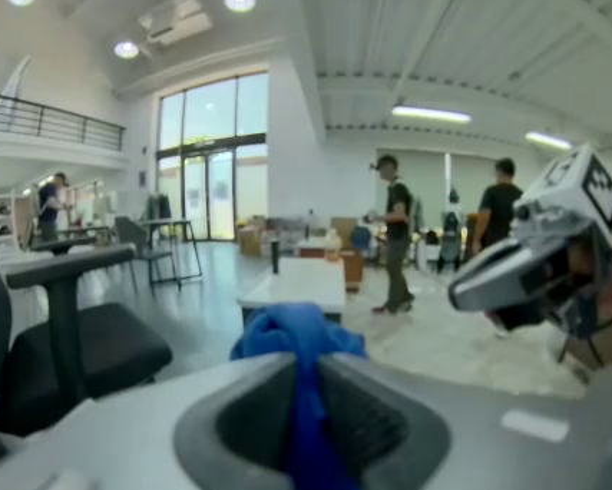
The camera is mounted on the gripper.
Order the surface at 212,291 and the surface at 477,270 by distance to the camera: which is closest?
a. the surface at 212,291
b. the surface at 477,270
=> b. the surface at 477,270
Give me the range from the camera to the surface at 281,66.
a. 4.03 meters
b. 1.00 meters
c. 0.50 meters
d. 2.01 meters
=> a. 4.03 meters
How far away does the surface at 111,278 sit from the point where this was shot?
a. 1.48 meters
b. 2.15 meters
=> b. 2.15 meters
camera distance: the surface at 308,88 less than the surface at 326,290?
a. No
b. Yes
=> a. No
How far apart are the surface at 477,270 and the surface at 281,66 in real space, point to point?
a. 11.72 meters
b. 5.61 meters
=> b. 5.61 meters
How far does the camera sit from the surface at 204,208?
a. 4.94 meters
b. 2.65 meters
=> a. 4.94 meters
